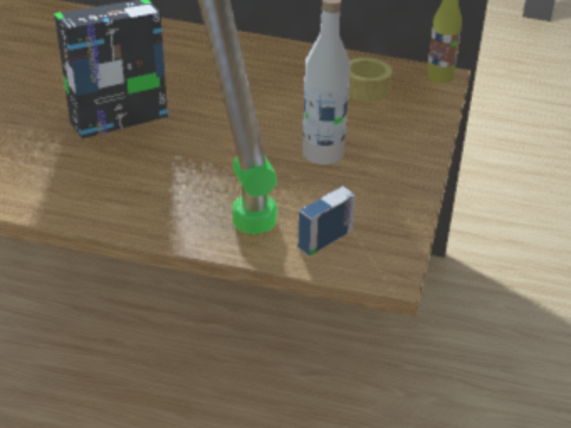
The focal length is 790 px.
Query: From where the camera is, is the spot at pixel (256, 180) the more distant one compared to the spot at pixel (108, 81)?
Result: no
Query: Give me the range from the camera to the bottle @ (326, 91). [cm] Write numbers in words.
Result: one hundred thirty-two centimetres
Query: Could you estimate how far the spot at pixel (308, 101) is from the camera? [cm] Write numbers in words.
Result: one hundred thirty-five centimetres
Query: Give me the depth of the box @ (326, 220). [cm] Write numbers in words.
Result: one hundred twenty-one centimetres
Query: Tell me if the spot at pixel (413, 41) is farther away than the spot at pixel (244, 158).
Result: yes
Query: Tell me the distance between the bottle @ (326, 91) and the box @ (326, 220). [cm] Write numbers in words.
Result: twenty-four centimetres
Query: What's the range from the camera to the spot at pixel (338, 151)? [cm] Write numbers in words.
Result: one hundred forty-one centimetres
